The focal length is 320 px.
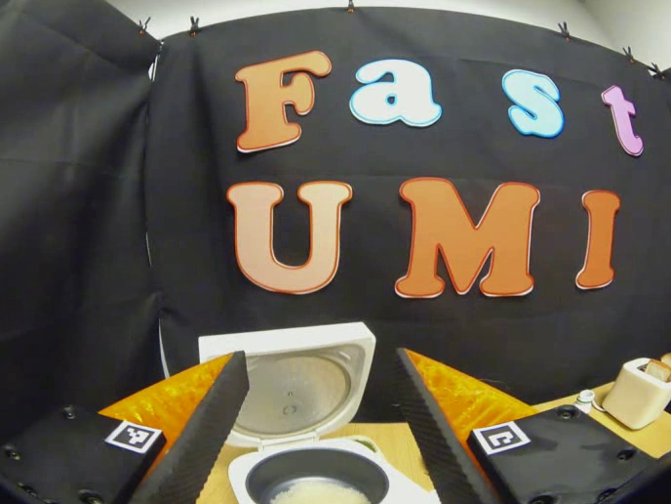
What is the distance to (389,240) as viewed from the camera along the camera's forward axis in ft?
2.422

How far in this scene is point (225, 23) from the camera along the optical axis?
2.567ft

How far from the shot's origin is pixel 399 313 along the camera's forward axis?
2.458 ft

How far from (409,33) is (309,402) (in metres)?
1.052

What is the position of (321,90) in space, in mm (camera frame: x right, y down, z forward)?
(-34, -499, 748)

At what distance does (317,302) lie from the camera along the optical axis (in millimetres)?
783

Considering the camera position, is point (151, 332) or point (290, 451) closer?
point (290, 451)

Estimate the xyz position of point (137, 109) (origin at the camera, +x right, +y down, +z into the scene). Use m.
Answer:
(-0.633, -0.505, 0.751)

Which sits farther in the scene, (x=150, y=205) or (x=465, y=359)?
(x=150, y=205)

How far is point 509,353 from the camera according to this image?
27.82 inches

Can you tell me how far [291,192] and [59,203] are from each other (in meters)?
0.596

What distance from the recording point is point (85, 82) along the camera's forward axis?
0.514 m

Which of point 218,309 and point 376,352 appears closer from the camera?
point 376,352

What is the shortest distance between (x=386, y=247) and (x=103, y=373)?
0.830 metres

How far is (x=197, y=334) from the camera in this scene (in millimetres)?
862

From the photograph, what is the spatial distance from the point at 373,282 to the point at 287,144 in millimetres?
462

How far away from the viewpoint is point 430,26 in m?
0.683

